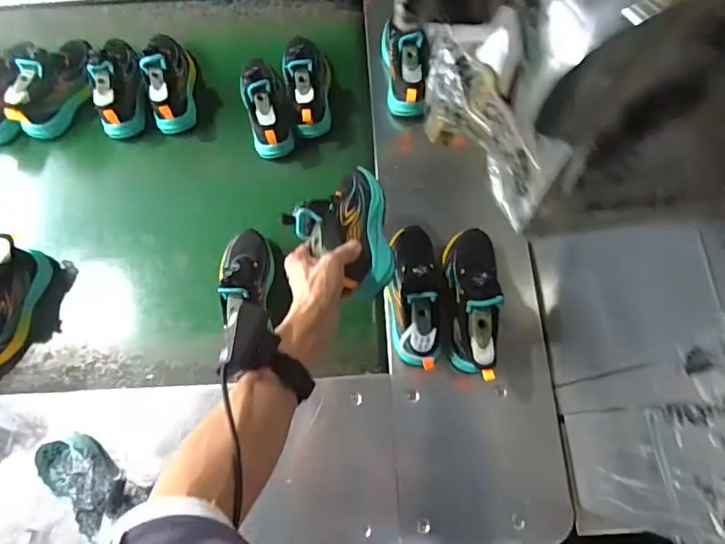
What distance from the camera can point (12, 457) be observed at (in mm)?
713

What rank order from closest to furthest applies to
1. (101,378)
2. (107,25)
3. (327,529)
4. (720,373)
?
(720,373) < (327,529) < (101,378) < (107,25)

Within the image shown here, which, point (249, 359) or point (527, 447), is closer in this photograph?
point (249, 359)

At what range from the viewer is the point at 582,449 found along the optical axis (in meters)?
0.648

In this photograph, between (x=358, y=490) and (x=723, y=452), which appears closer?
(x=723, y=452)

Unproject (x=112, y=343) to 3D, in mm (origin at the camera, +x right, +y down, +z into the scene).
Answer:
(-407, 116, 793)

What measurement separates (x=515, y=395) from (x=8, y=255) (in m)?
0.794

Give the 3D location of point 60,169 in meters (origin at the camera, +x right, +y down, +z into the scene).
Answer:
(-0.534, -0.181, 0.862)

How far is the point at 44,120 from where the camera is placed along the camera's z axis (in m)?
0.862

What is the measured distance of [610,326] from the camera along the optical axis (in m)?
0.549

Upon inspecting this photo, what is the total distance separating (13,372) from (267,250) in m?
0.440

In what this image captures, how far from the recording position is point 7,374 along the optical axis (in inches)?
30.66

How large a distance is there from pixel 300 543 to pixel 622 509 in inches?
15.98

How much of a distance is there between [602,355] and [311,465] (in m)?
0.419

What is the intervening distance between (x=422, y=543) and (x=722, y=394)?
1.454 ft

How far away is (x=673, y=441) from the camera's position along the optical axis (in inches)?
17.63

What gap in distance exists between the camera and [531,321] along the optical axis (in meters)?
0.750

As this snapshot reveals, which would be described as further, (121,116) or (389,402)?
(121,116)

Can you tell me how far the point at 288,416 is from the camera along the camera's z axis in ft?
1.482

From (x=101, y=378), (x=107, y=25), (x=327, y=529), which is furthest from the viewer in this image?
(x=107, y=25)

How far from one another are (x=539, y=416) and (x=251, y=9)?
92.9 cm

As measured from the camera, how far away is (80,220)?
0.846 meters

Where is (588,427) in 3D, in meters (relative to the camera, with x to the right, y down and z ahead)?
(0.288, 0.198, 0.620)
